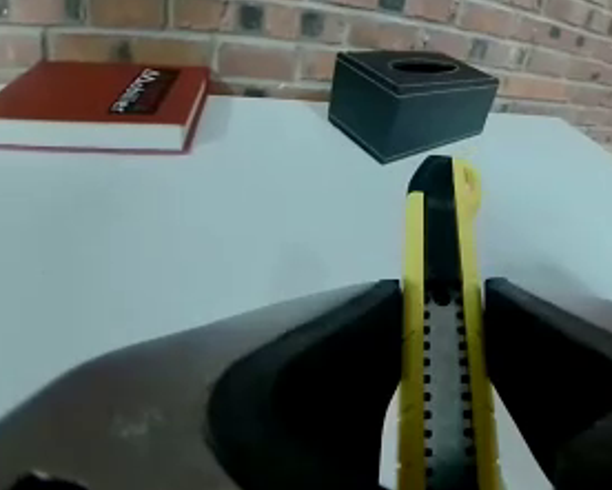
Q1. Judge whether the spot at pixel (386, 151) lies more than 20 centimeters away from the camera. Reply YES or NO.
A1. YES.

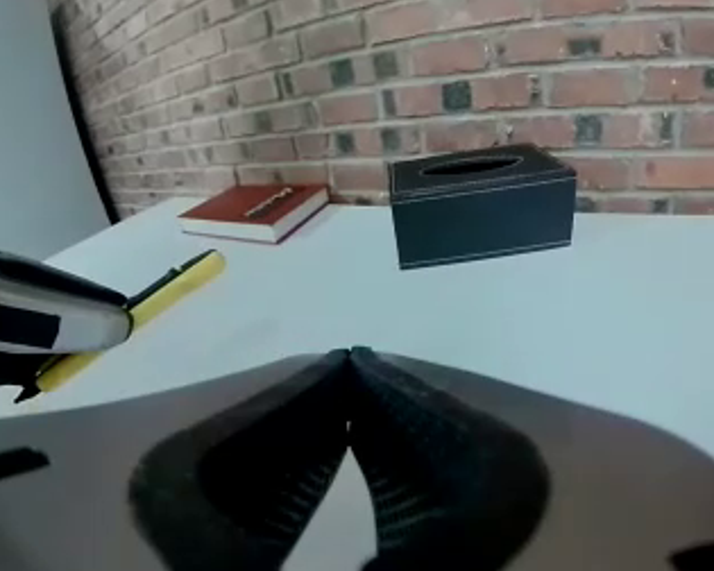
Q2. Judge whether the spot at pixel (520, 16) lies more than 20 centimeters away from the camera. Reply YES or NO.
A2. YES.

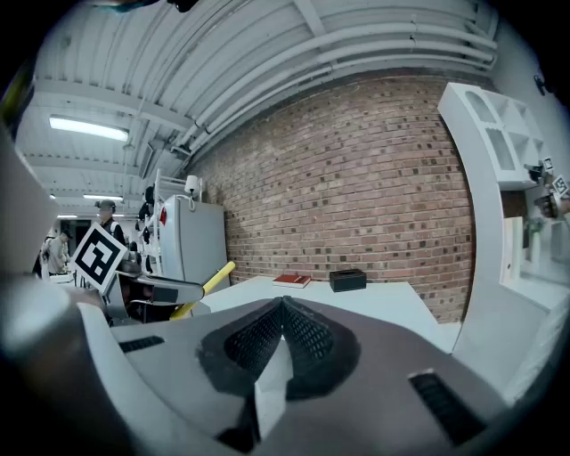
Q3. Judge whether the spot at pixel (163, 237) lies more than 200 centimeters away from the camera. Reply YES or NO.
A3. NO.

